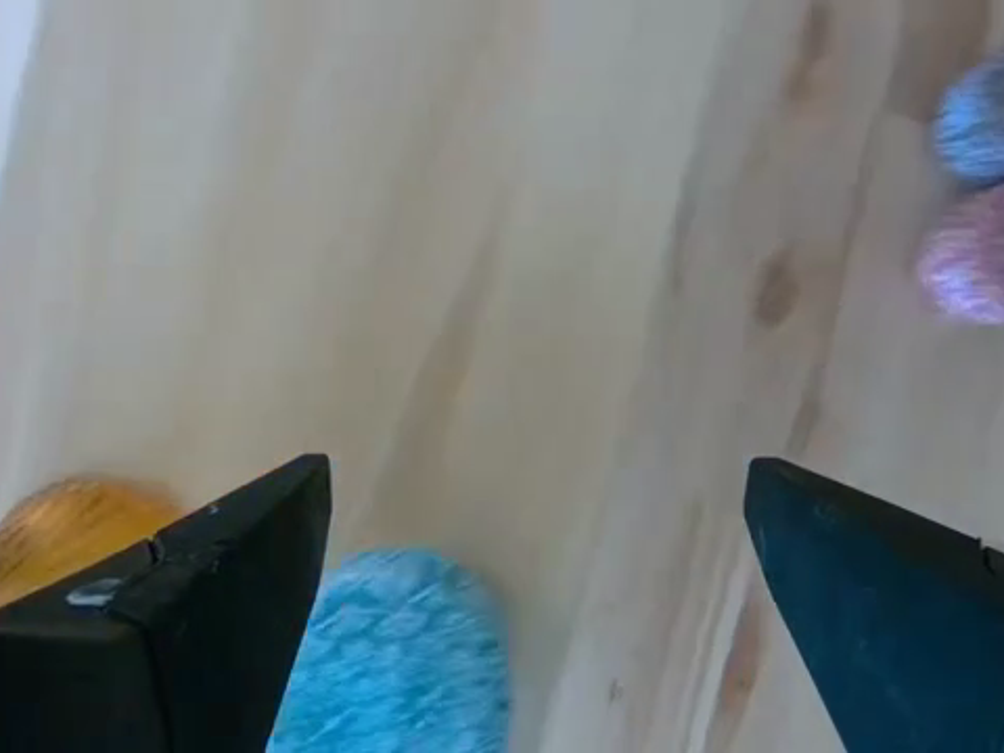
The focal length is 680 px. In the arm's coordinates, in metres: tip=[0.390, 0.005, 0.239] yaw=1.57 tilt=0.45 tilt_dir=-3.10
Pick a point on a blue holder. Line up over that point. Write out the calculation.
Blue holder: pixel (396, 649)
Going straight down, the gripper lands at: (524, 478)
Gap right in the image ≈ -0.031 m
Gap up in the image ≈ -0.037 m
Image right, in the arm's axes = (cos(yaw), sin(yaw)) = (cos(1.57), sin(1.57)) = (0.001, 1.000)
Image up, in the arm's axes = (-sin(yaw), cos(yaw)) = (-1.000, 0.001)
Move = gap right × image right + gap up × image up = -0.031 × (0.001, 1.000) + (-0.037) × (-1.000, 0.001) = (0.037, -0.031) m
New position = tip + move = (0.390, 0.005) + (0.037, -0.031) = (0.427, -0.026) m
Length of the move = √(0.037² + (-0.031)²) = 0.048 m
Lined up to begin with (within 0.02 m)? 0.048 ≥ 0.02, so no
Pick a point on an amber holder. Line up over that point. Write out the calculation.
Amber holder: pixel (53, 536)
Going straight down, the gripper lands at: (524, 478)
Gap right in the image ≈ -0.126 m
Gap up in the image ≈ -0.014 m
Image right, in the arm's axes = (cos(yaw), sin(yaw)) = (cos(1.57), sin(1.57)) = (0.001, 1.000)
Image up, in the arm's axes = (-sin(yaw), cos(yaw)) = (-1.000, 0.001)
Move = gap right × image right + gap up × image up = -0.126 × (0.001, 1.000) + (-0.014) × (-1.000, 0.001) = (0.014, -0.126) m
New position = tip + move = (0.390, 0.005) + (0.014, -0.126) = (0.404, -0.121) m
Length of the move = √(0.014² + (-0.126)²) = 0.127 m
Lined up to begin with (within 0.02 m)? 0.127 ≥ 0.02, so no
